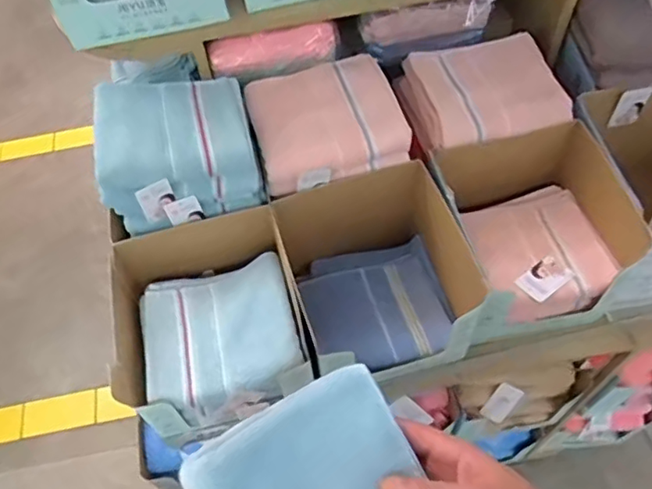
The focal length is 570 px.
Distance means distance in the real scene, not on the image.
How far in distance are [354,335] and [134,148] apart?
1.191 feet

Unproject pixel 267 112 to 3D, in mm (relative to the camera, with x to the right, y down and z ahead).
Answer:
(-74, -167, 715)

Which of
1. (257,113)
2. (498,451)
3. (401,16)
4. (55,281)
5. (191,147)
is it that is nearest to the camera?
(191,147)

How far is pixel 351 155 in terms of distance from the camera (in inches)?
28.05

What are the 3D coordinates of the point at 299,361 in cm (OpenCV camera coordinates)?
(-3.0, 13.2, 64.1)

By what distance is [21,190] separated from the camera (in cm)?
211.4

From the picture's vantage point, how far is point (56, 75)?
7.909ft

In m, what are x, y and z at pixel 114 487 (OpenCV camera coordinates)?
(-0.550, 0.632, 1.450)

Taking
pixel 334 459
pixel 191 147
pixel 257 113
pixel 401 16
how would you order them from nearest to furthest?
1. pixel 334 459
2. pixel 191 147
3. pixel 257 113
4. pixel 401 16

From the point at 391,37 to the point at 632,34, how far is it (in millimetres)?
317

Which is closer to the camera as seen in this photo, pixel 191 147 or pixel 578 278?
pixel 191 147

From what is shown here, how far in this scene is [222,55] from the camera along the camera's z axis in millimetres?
763

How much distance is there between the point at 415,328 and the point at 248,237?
252 millimetres

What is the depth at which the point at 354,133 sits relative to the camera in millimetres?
716

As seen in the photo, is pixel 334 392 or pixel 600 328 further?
pixel 600 328

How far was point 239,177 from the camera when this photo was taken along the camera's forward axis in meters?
0.689

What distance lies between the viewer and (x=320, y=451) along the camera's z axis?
0.388m

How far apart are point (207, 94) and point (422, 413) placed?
0.572 meters

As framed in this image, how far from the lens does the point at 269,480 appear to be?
355mm

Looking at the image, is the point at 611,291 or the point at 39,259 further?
the point at 39,259

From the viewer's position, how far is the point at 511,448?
1.231 metres

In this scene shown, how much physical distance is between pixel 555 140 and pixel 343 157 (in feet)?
0.960

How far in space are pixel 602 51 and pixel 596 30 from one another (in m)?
0.030
